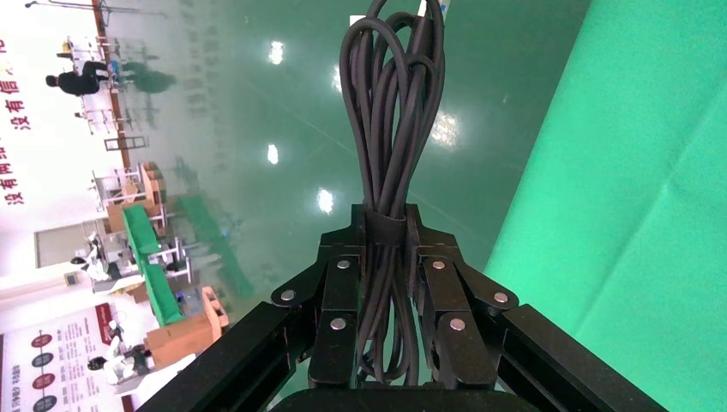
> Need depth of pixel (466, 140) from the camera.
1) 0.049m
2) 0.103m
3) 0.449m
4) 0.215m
3) 0.449m
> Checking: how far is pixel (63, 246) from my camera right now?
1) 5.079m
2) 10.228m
1) 5.079m
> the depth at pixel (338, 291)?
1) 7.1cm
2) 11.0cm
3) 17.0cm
2) 11.0cm
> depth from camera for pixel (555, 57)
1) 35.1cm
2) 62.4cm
1) 35.1cm
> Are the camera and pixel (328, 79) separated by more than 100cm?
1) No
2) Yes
1) No
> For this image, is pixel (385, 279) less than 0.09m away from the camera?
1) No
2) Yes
1) No
